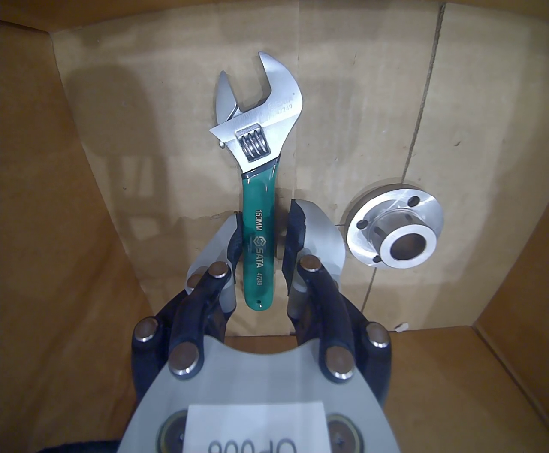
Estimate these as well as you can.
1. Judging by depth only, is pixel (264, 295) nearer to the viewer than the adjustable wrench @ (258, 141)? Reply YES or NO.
NO
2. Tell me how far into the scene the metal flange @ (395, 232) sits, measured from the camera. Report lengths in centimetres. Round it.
10 cm
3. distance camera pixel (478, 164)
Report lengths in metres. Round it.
0.10 m
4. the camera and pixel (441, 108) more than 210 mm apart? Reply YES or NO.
NO
